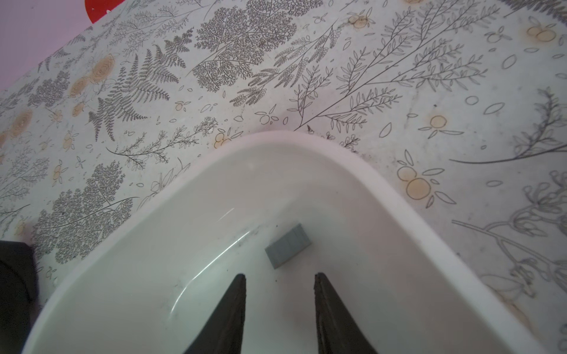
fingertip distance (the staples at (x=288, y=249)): 29 millimetres
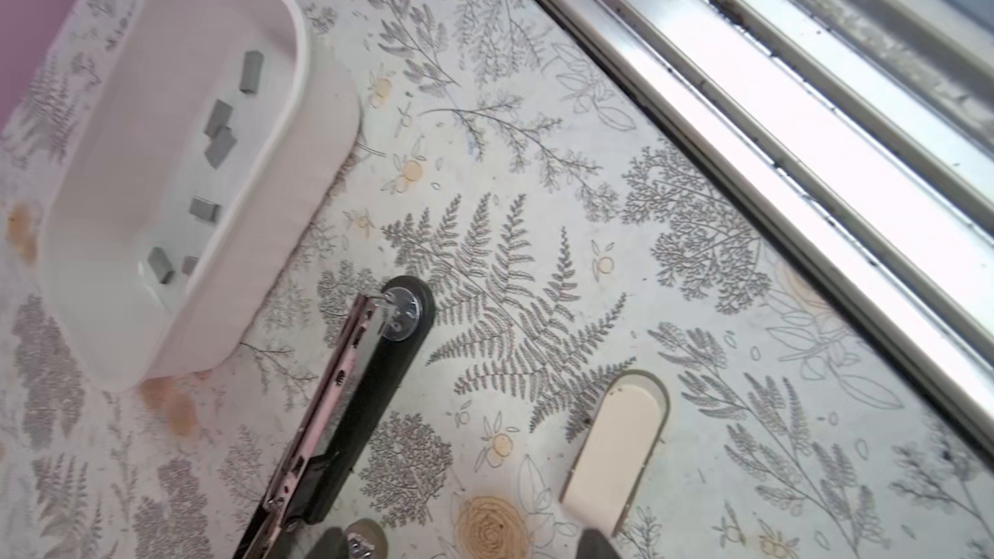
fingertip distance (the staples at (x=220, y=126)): 346 millimetres
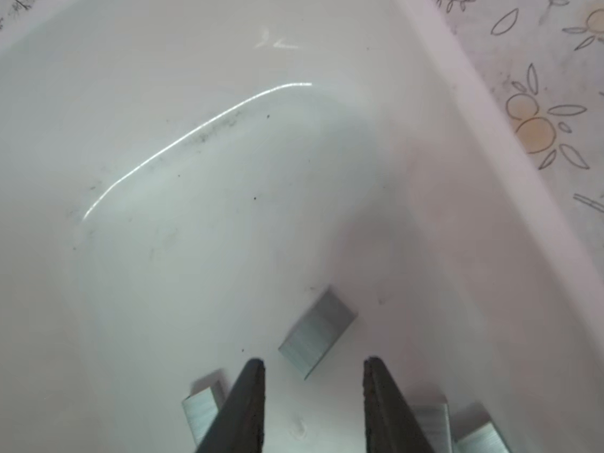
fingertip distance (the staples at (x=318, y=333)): 30 millimetres
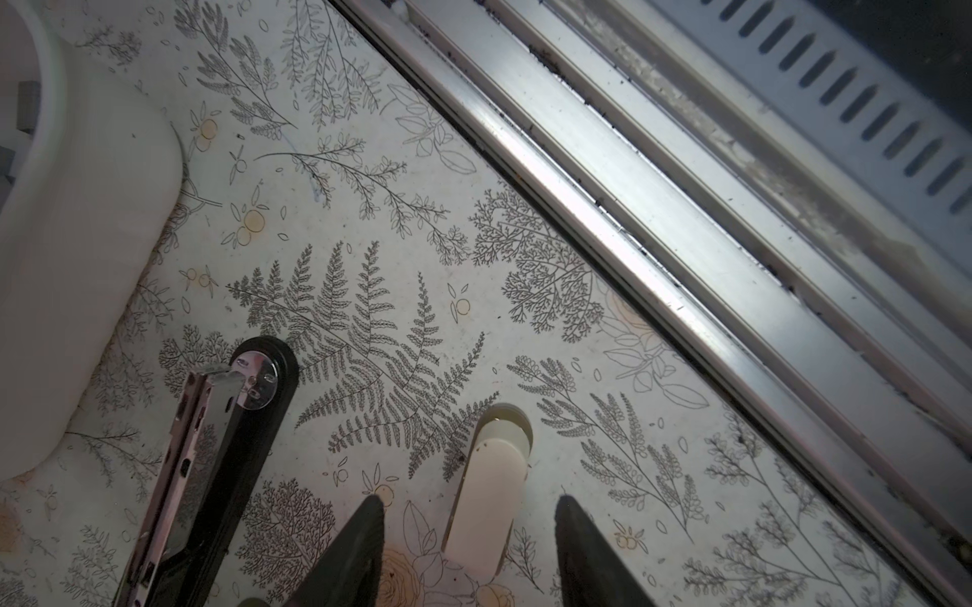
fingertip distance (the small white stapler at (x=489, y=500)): 40 millimetres
